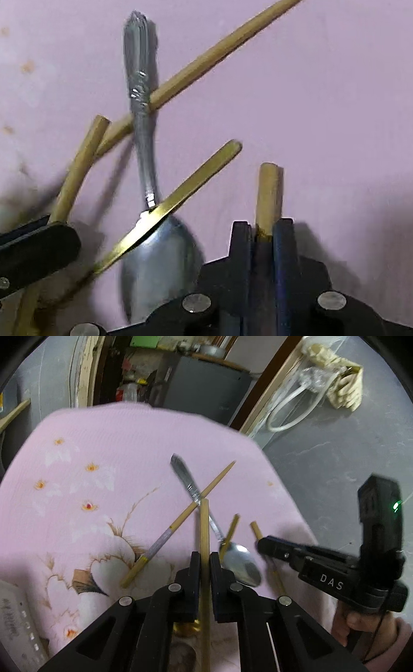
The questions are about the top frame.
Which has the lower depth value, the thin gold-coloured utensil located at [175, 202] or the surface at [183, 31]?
thin gold-coloured utensil located at [175, 202]
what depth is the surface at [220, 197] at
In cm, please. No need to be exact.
14
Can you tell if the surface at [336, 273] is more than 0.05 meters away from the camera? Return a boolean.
true
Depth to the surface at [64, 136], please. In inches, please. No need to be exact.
8
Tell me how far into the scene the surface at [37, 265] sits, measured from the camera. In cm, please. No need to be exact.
13
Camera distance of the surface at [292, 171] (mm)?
130
